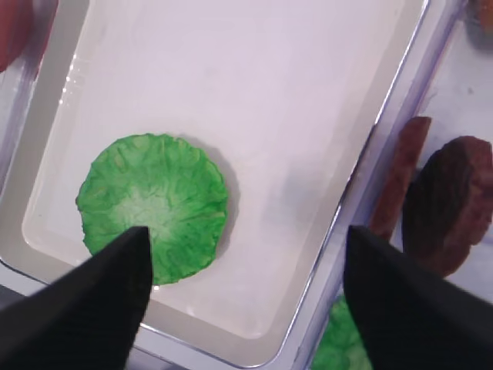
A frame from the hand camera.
The green lettuce seen at x=155, y=181 sits 18.4 cm from the gripper's fingertips.
